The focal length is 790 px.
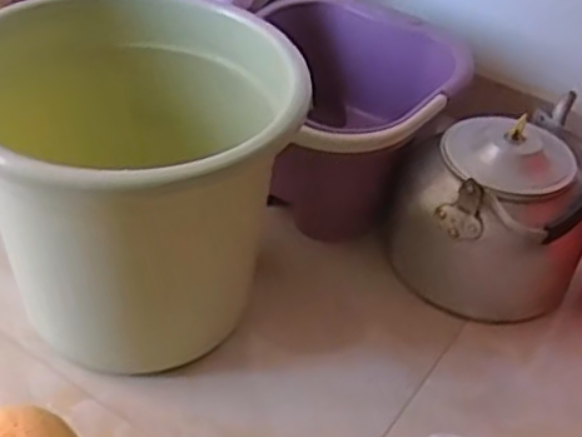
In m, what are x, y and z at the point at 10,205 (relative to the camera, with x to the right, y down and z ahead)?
(-0.277, -0.012, 0.783)

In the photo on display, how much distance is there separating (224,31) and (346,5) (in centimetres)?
39.8

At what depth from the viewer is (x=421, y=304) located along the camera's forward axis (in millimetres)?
1020

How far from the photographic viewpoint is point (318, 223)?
3.477 ft

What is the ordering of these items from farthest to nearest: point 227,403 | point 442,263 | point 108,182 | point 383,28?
point 383,28, point 442,263, point 227,403, point 108,182

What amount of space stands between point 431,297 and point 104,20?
516mm

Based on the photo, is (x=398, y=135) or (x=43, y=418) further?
(x=398, y=135)

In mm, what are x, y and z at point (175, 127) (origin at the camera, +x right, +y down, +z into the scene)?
(-140, -111, 966)

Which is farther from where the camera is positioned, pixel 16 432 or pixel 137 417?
pixel 137 417

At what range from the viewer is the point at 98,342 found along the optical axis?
2.780 ft

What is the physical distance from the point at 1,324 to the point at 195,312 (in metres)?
0.247

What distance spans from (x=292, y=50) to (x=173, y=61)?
0.166 m

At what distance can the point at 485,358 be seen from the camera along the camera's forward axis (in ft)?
3.119

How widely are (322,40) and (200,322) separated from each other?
560mm

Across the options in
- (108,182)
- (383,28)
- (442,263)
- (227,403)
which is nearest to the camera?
(108,182)

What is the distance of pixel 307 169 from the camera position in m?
1.044

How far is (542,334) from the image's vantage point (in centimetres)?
98.2

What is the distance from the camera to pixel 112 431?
836 mm

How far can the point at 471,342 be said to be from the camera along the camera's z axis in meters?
0.967

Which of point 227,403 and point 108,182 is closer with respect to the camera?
point 108,182

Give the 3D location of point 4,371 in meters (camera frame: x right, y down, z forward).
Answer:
(-0.321, 0.171, 0.885)

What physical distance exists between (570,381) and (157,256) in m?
0.510

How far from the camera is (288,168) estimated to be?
1046 mm
